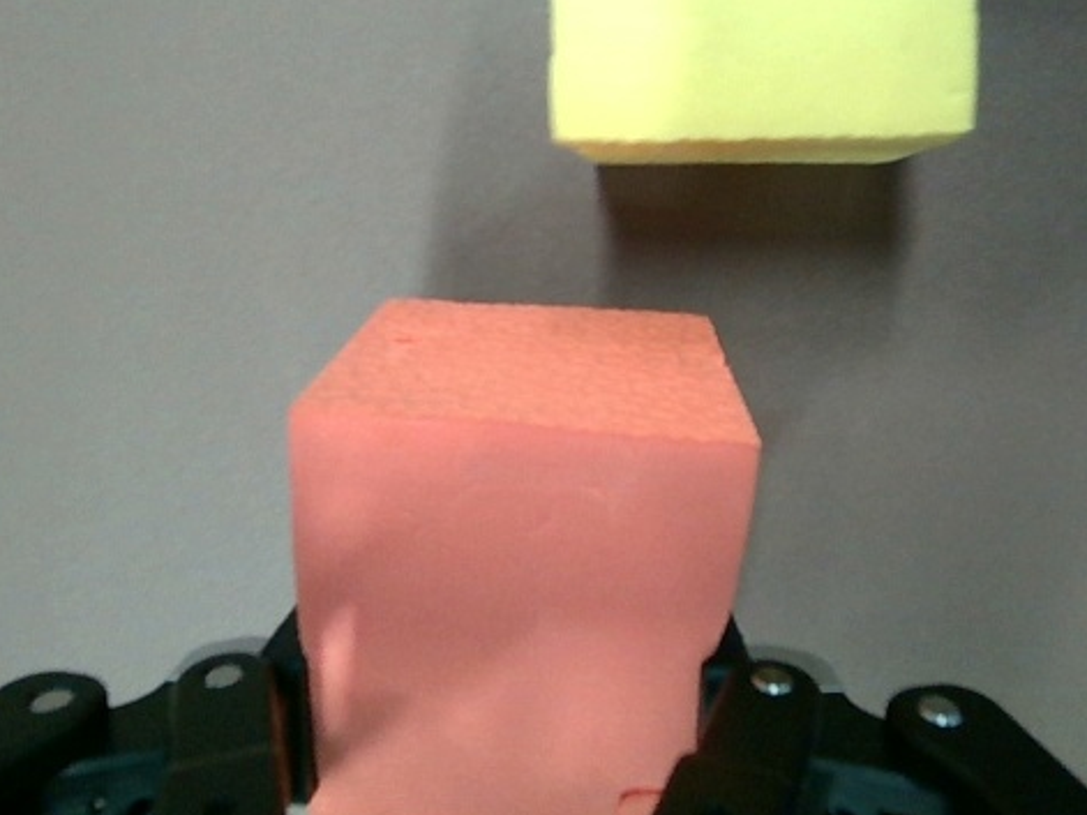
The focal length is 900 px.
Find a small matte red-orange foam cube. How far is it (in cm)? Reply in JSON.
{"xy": [527, 479], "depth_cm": 11.0}
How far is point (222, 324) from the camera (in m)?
0.199
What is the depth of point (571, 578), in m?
0.114
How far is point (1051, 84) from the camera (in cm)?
17.3
